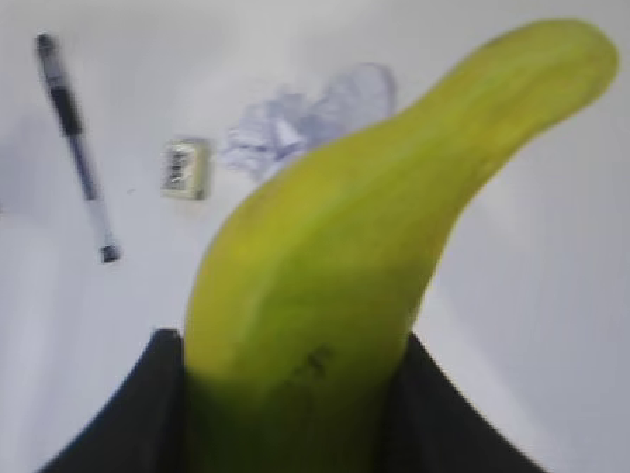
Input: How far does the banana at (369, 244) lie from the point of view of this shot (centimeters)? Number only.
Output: 8.7
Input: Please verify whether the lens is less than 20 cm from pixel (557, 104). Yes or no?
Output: yes
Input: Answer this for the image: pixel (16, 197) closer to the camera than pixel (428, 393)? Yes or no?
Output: no
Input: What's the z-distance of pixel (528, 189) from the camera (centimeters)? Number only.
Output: 31.8
